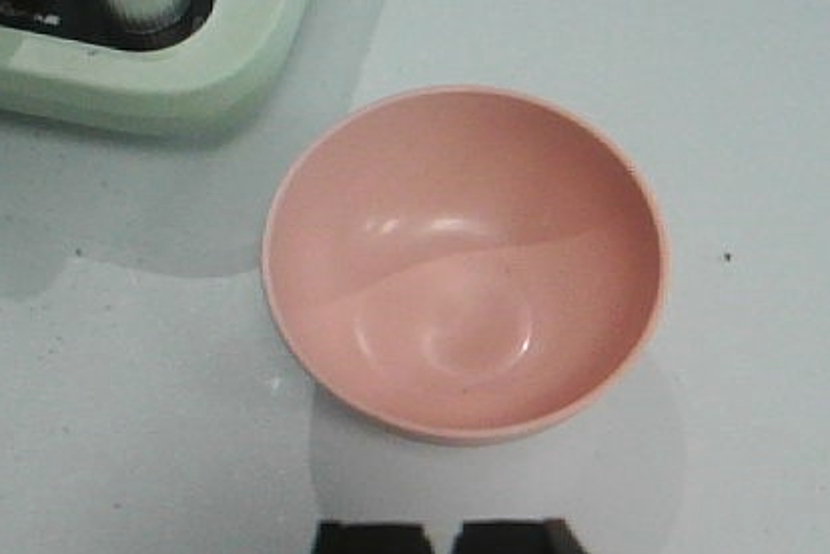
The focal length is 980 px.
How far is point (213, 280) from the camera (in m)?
0.38
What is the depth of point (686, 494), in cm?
33.8
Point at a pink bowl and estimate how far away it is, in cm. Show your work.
Location: (464, 247)
Edge pixels: (333, 391), (593, 131)
Size in the image = √((593 − 333)² + (391 − 131)²) = 368 px
Real size ≈ 12.8 cm
Depth = focal length × real size / size in the image = 980 × 12.8 / 368 = 34.1 cm
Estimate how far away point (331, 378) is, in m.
0.32
